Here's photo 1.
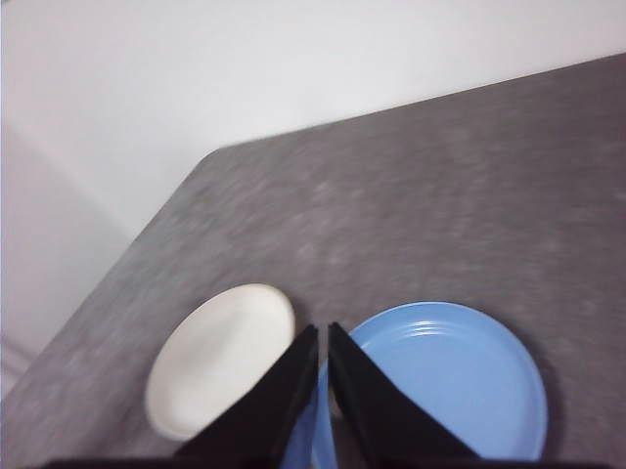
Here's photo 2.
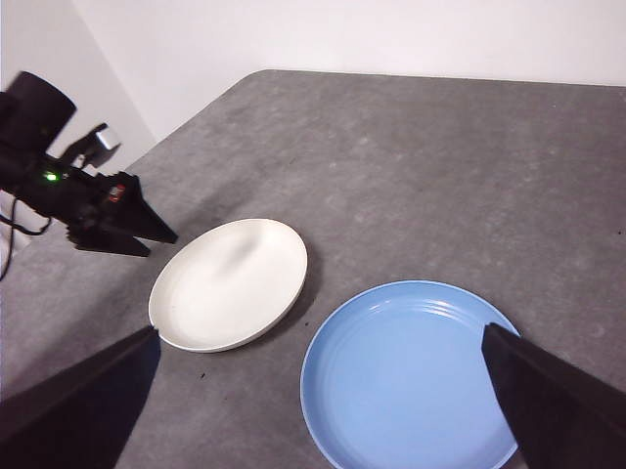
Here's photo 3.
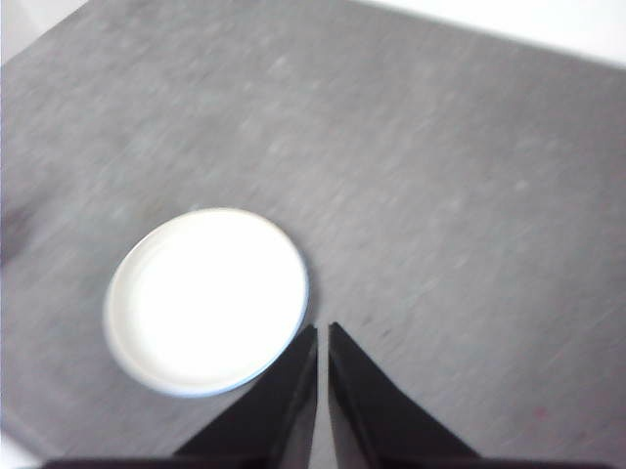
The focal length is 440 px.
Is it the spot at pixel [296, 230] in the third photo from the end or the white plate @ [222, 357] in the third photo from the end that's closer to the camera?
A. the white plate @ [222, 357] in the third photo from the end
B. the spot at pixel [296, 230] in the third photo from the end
A. the white plate @ [222, 357] in the third photo from the end
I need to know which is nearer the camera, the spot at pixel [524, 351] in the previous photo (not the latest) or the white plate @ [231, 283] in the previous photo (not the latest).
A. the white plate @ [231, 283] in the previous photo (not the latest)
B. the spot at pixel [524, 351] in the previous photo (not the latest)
B. the spot at pixel [524, 351] in the previous photo (not the latest)
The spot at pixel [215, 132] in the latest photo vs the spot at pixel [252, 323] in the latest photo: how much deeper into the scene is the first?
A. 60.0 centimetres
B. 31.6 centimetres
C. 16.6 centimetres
C. 16.6 centimetres
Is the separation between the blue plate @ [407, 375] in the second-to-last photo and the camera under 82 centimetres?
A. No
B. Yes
B. Yes
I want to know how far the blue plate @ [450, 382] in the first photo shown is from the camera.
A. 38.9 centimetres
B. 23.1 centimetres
A. 38.9 centimetres
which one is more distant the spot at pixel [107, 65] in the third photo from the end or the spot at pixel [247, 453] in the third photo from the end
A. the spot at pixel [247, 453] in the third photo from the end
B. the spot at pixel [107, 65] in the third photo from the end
B. the spot at pixel [107, 65] in the third photo from the end
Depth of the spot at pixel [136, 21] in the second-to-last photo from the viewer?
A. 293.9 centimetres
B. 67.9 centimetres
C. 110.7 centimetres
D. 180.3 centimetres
C. 110.7 centimetres
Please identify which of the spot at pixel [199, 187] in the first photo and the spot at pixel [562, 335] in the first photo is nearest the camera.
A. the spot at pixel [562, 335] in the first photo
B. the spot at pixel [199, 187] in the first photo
A. the spot at pixel [562, 335] in the first photo
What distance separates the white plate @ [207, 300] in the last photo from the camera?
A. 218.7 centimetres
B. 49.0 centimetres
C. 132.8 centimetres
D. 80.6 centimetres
B. 49.0 centimetres
